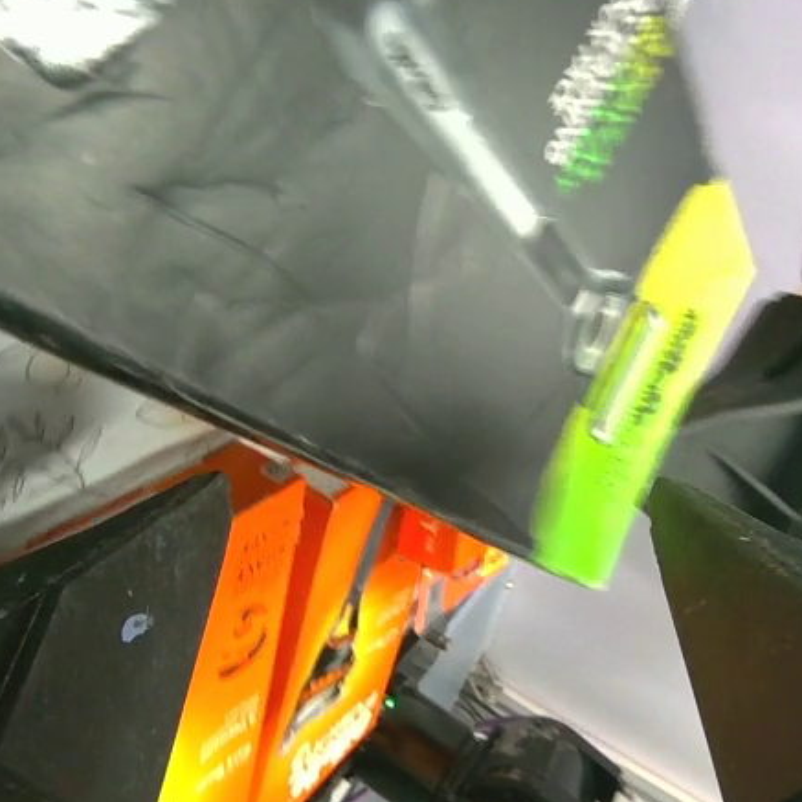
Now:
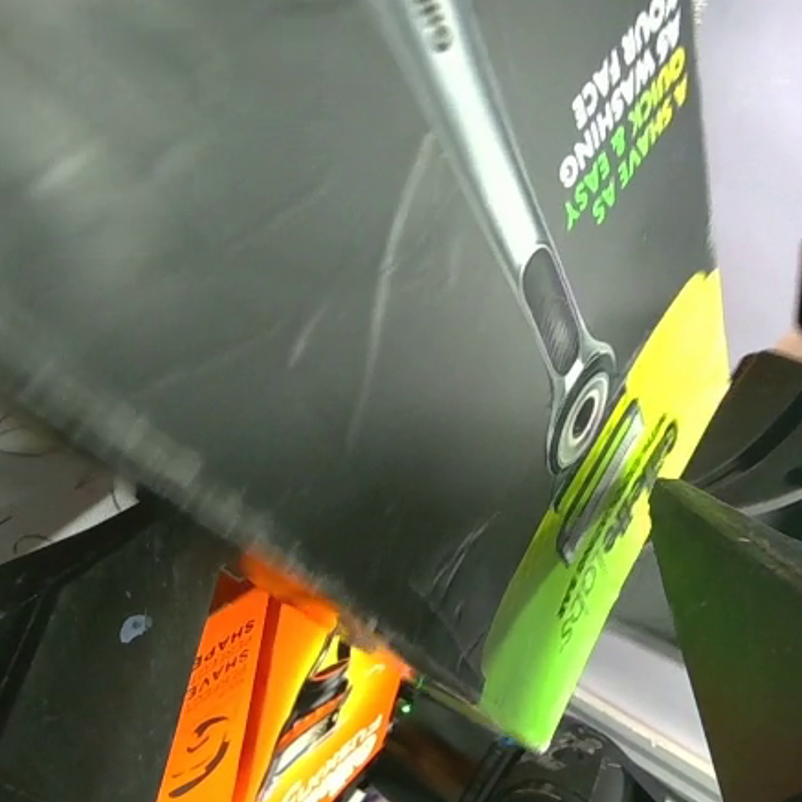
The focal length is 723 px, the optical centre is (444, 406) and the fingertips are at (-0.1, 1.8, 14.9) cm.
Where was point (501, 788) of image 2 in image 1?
[475, 775]
